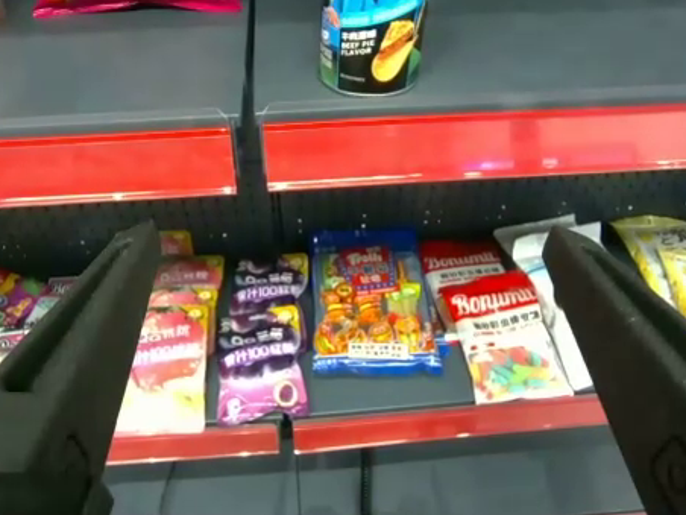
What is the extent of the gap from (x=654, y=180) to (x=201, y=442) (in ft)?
2.532

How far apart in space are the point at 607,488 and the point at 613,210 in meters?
0.534

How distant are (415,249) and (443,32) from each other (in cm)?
40.0

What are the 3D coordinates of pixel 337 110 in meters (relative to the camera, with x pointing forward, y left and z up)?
(0.288, 0.003, 0.085)

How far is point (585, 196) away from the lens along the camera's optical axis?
0.792 meters

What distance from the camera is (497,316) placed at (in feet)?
2.130

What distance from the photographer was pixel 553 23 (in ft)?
1.264

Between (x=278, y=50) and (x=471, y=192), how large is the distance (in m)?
0.468

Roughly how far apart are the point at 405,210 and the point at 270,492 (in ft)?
1.892

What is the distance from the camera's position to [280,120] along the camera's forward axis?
287mm

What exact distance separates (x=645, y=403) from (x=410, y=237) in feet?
2.178

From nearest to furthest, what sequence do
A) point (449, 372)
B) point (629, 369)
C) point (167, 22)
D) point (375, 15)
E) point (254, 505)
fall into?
point (629, 369) < point (375, 15) < point (167, 22) < point (449, 372) < point (254, 505)

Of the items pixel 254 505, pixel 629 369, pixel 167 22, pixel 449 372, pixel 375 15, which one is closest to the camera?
pixel 629 369

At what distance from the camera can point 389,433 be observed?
0.606 metres

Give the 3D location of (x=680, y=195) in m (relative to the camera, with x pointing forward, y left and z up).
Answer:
(0.821, -0.549, 0.101)

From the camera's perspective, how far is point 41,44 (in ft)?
1.202

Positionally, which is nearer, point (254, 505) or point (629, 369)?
point (629, 369)

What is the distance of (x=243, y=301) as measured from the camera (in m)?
0.683

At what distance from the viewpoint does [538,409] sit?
62.1 centimetres

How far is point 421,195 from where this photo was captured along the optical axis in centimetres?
74.0

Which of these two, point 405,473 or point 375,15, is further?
point 405,473

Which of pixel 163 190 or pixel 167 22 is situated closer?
pixel 163 190

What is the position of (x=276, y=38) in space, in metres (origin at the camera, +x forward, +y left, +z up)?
(0.369, 0.049, 0.163)
